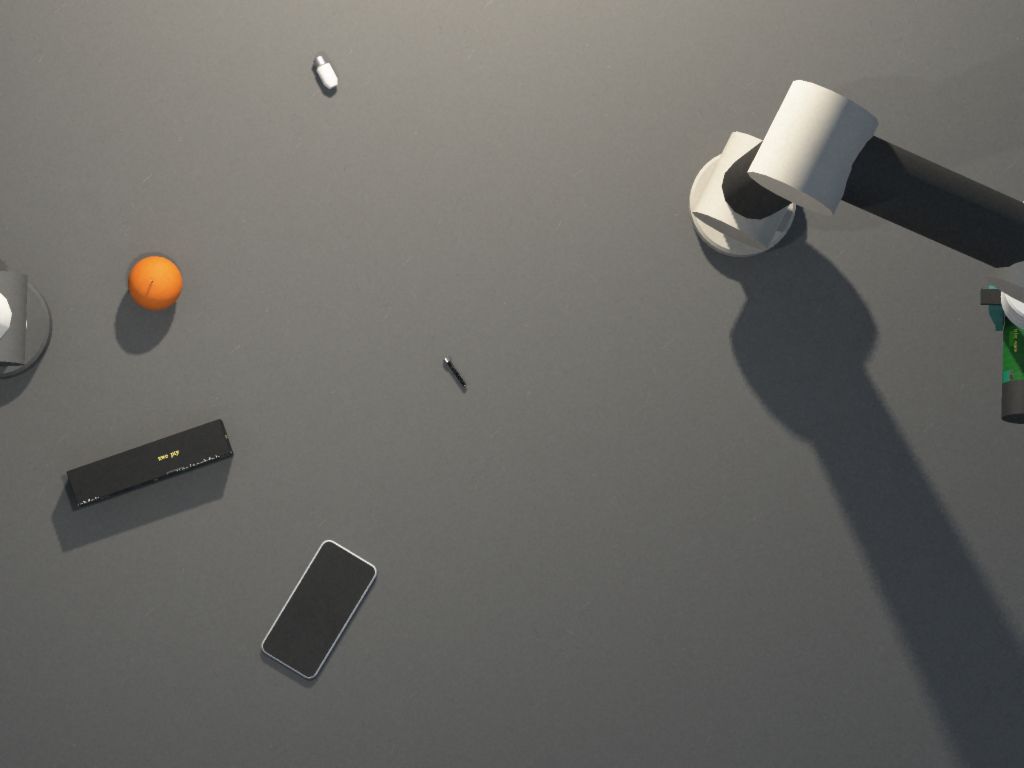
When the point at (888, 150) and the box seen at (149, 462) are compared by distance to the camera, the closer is the point at (888, 150).
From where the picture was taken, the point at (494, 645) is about 12.9 feet away.
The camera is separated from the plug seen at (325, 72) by 13.0 feet.
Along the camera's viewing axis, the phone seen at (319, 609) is 12.9 feet out.
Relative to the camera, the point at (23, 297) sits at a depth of 12.6 feet.
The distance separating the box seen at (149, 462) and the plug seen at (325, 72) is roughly 1.7 feet.
